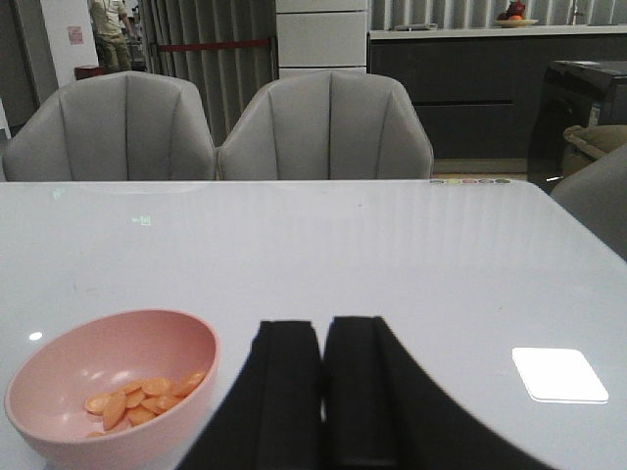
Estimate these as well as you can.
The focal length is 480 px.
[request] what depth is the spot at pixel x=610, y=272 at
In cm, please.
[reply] Looking through the camera, the spot at pixel x=610, y=272 is about 54.8cm away.
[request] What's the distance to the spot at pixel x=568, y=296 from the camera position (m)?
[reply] In camera coordinates, the spot at pixel x=568, y=296 has a depth of 0.504m.
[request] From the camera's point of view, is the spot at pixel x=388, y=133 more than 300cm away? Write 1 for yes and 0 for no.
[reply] 0
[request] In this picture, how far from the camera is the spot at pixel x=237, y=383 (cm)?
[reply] The spot at pixel x=237, y=383 is at a depth of 8.8cm.
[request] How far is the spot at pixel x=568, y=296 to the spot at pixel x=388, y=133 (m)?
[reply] A string stretched from the spot at pixel x=568, y=296 to the spot at pixel x=388, y=133 would measure 0.651m.
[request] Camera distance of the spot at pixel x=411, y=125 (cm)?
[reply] From the viewpoint of this photo, the spot at pixel x=411, y=125 is 104.6cm away.
